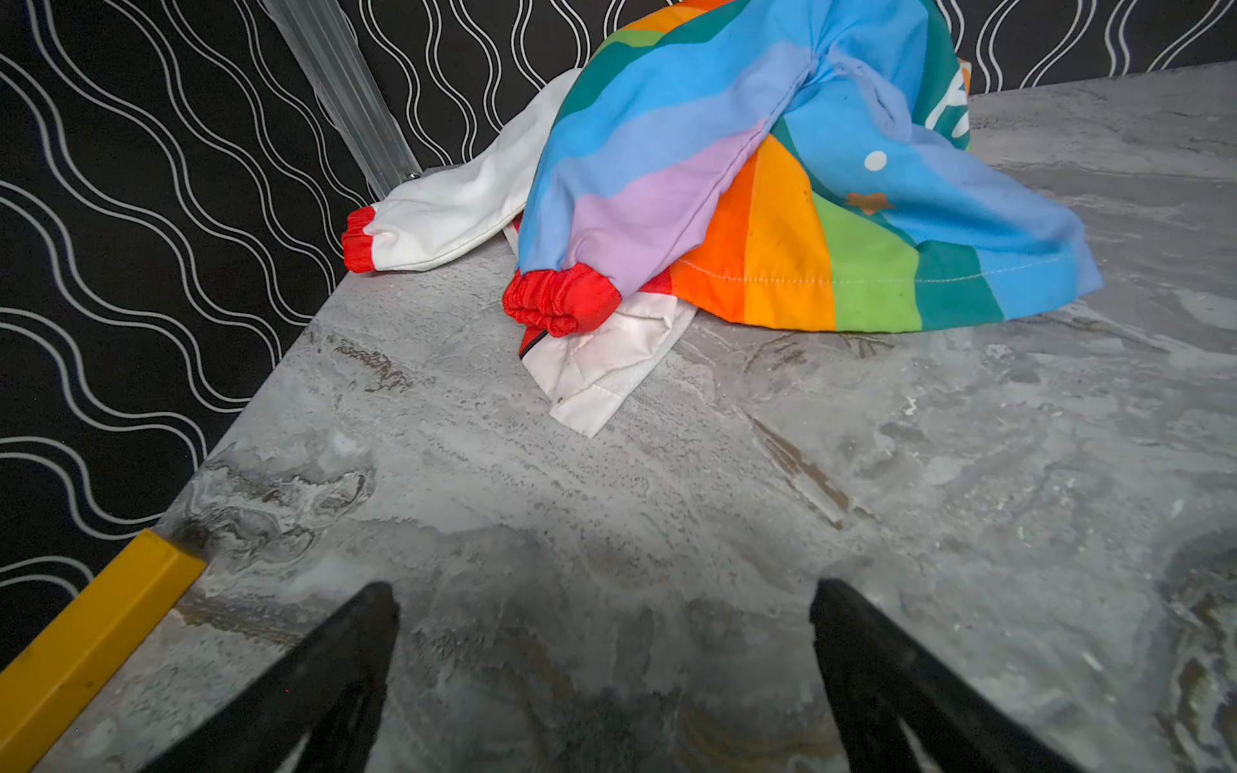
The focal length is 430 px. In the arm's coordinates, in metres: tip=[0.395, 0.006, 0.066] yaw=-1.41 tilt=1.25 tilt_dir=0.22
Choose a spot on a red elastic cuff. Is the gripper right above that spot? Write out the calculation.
Red elastic cuff: at (358, 243)
Where the gripper would land: (638, 675)
Gap right in the picture ~ -0.169 m
Gap up in the picture ~ 0.228 m
Picture right, in the arm's axes = (cos(yaw), sin(yaw)) = (cos(-1.41), sin(-1.41)) = (0.160, -0.987)
Picture up, in the arm's axes = (-sin(yaw), cos(yaw)) = (0.987, 0.160)
Move = gap right * picture right + gap up * picture up = -0.169 * (0.160, -0.987) + 0.228 * (0.987, 0.160) = (0.198, 0.203) m
New position = tip + move = (0.395, 0.006) + (0.198, 0.203) = (0.593, 0.209) m
Distance to move = sqrt(0.198**2 + 0.203**2) = 0.284 m
Lined up (within 0.02 m)? 0.284 >= 0.02, so no
